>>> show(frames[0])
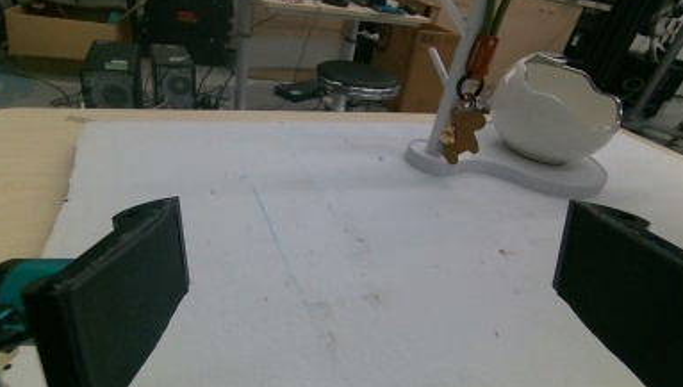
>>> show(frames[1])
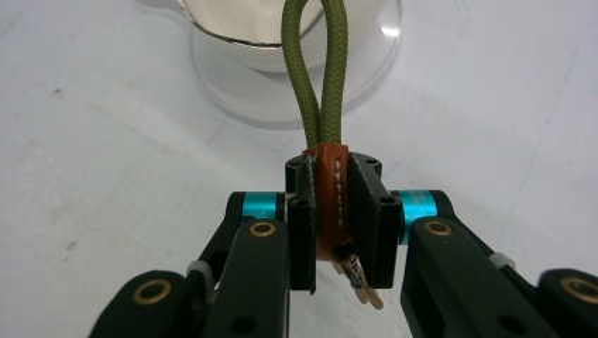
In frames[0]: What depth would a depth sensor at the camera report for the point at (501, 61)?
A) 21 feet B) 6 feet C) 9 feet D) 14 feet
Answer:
C) 9 feet
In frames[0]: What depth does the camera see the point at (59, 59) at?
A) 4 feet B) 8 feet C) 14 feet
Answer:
B) 8 feet
